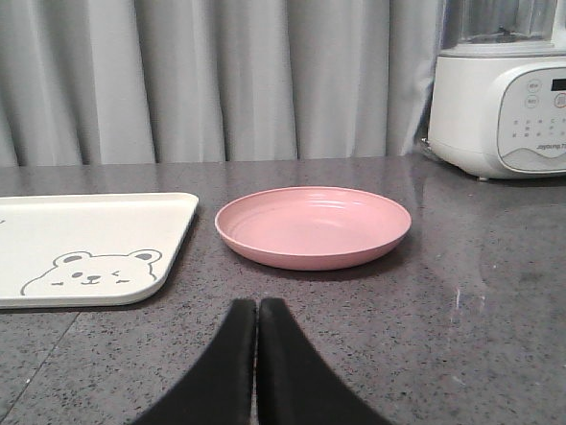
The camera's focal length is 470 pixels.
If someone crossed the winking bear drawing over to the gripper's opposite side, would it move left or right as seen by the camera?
Right.
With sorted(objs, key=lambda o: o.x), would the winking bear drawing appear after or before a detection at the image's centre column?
Before.
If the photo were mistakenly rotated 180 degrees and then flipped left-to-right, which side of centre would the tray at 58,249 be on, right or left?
Left.
